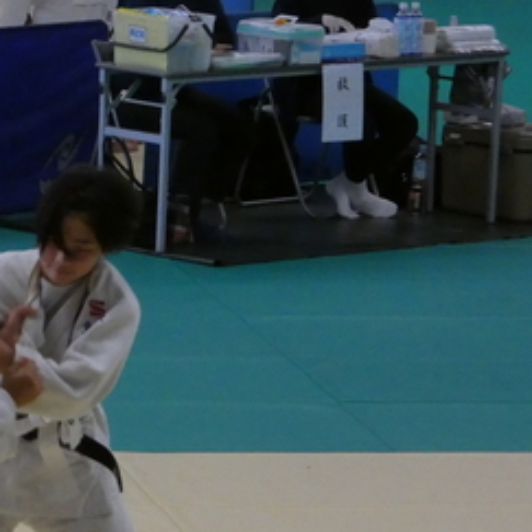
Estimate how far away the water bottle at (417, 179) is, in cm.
2422.6
